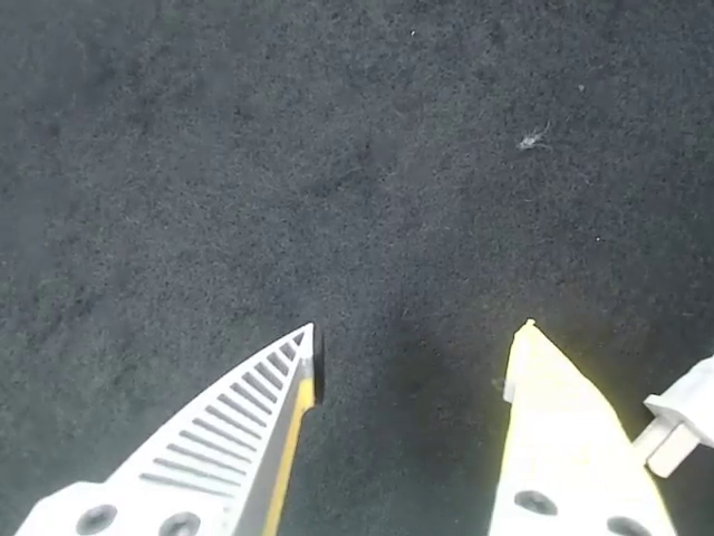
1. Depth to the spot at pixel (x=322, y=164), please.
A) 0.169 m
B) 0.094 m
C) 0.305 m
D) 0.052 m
A)
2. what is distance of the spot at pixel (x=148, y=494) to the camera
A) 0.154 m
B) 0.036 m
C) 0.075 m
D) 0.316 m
C)
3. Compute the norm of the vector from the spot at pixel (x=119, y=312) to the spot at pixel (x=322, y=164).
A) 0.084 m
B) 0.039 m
A)
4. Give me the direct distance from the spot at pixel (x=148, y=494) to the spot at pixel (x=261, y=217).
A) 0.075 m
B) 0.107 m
B)
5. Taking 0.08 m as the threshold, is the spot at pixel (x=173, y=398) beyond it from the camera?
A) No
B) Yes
B)
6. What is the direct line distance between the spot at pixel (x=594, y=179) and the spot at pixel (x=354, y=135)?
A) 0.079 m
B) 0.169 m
A)
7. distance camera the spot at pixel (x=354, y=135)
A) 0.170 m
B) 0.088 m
A)
